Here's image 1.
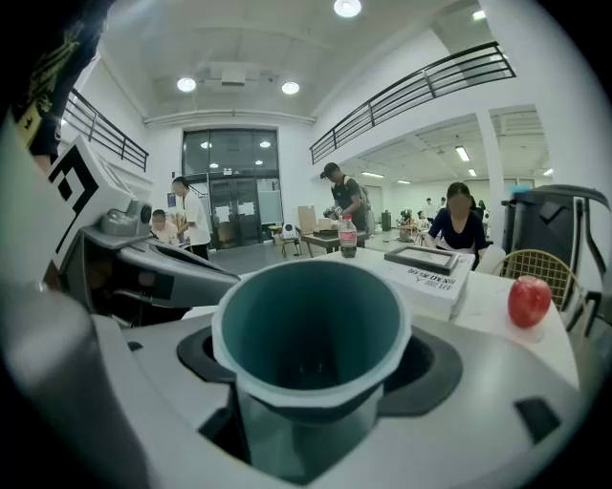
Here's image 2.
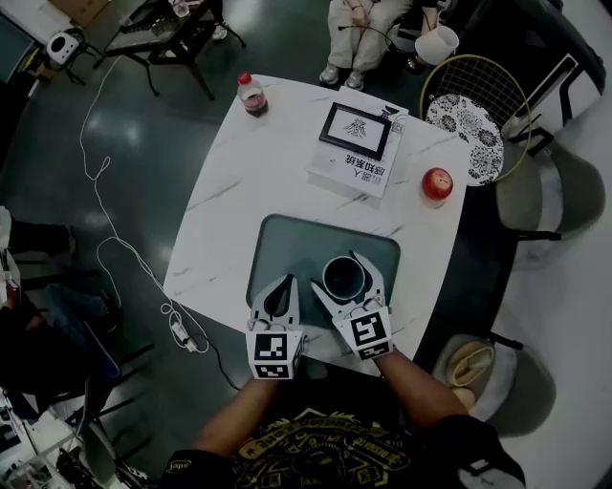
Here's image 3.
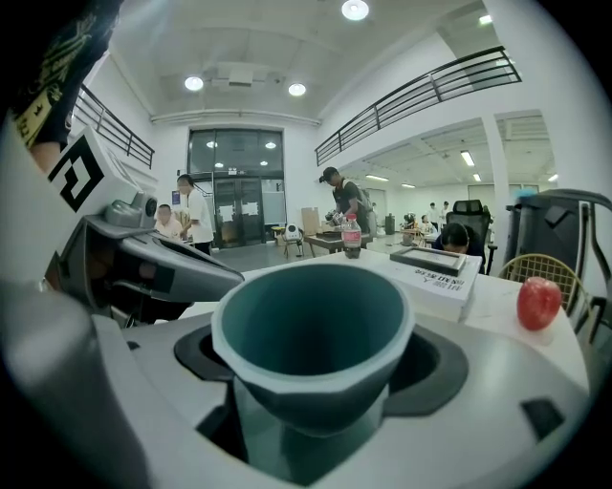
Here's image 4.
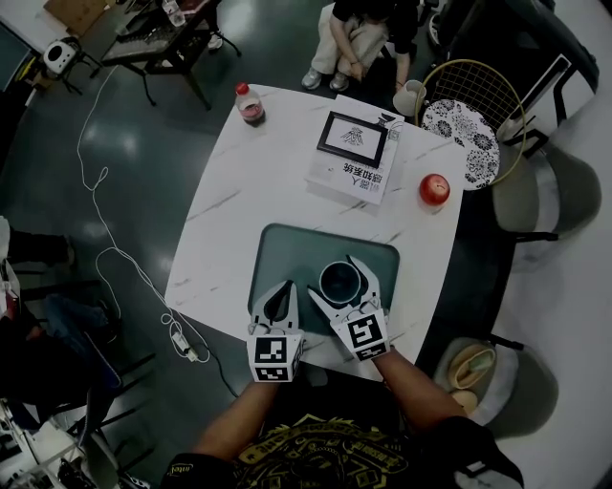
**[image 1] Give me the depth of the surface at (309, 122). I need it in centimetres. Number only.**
493

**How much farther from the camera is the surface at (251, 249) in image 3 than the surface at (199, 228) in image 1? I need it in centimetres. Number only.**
305

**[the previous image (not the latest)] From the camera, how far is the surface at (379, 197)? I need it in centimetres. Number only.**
621

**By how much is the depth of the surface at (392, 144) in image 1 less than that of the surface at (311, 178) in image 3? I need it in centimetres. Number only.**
306

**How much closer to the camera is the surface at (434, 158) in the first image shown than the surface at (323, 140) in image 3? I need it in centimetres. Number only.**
195

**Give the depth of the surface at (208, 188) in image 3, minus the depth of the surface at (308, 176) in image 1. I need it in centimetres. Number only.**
-130

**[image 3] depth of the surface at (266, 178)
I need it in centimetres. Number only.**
512

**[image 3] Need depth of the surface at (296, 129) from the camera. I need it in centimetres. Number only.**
495

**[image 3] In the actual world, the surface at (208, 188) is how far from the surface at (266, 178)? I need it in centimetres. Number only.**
218

